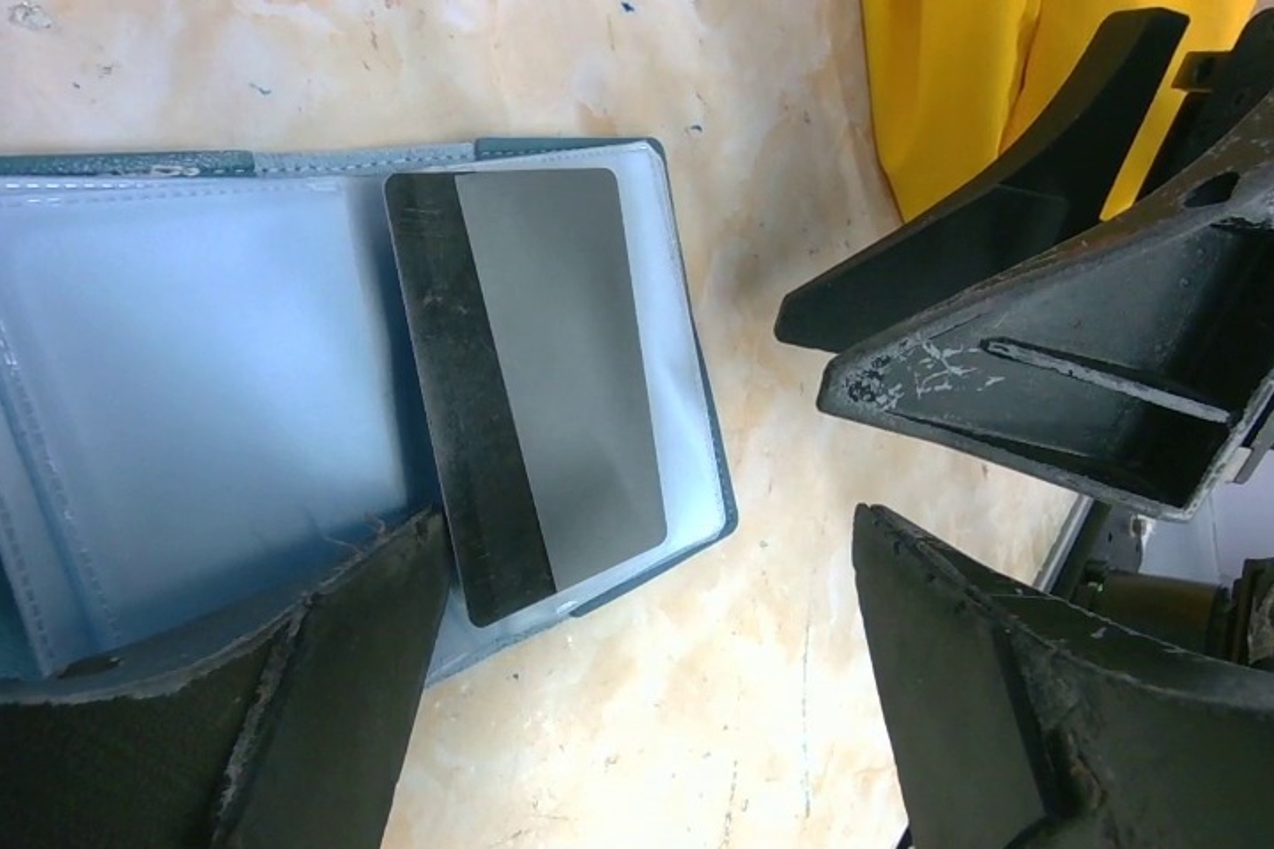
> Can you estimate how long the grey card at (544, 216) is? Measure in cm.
8.6 cm
